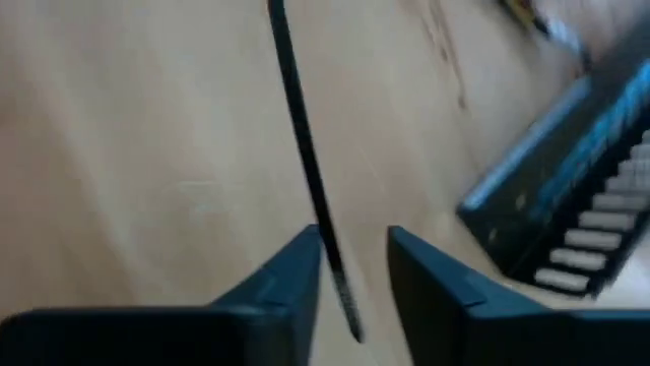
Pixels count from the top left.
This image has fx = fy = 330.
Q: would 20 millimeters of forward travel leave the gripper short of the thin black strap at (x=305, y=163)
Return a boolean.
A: True
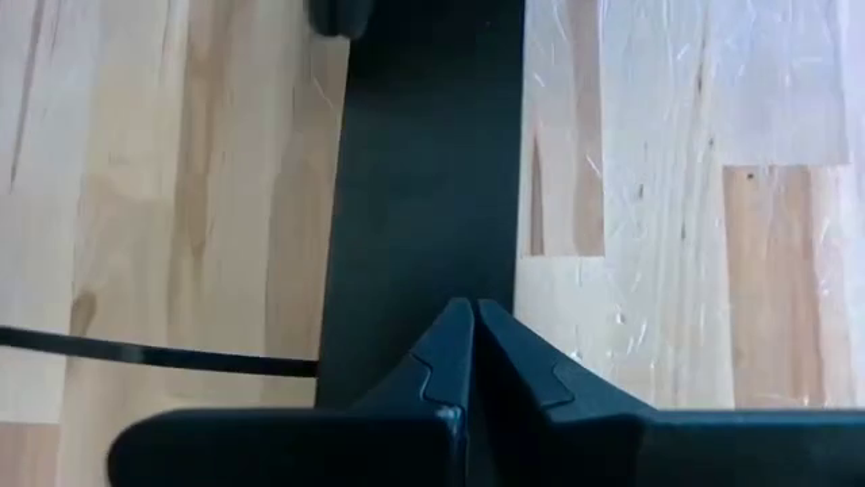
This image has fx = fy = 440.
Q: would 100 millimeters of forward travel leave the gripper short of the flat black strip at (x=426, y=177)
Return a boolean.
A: False
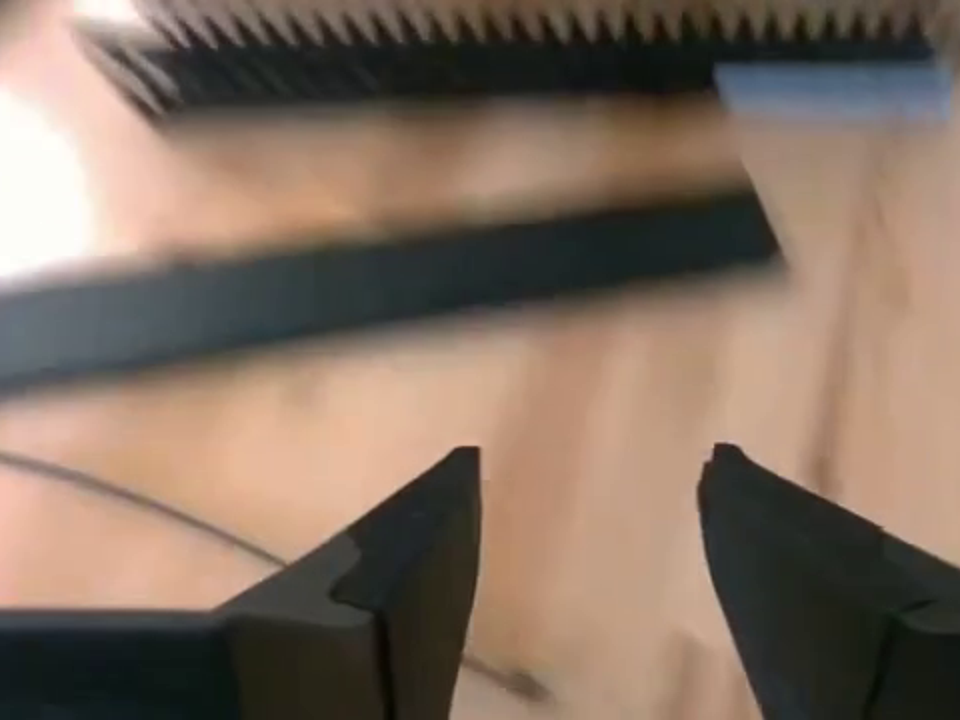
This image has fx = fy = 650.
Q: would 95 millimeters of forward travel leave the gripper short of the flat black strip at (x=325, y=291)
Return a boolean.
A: True
